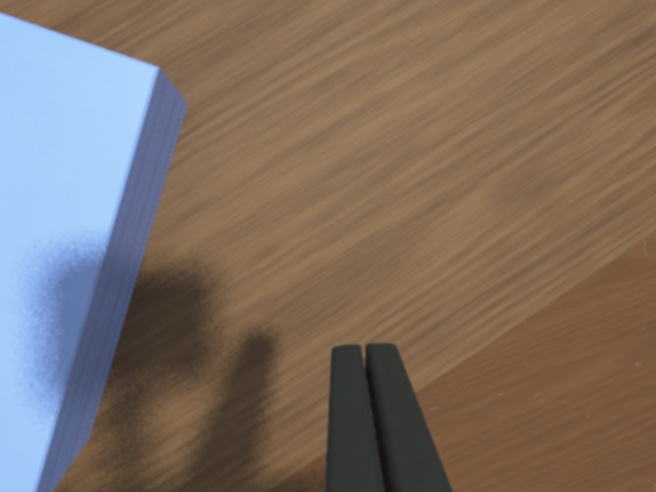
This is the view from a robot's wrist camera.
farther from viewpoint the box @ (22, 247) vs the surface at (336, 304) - the surface at (336, 304)
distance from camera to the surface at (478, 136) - 8.3 inches
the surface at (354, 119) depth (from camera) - 8.0 inches
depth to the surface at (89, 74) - 5.2 inches
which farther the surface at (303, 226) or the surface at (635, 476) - the surface at (635, 476)
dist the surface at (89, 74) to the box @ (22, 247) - 2.1 inches
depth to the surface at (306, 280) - 8.1 inches
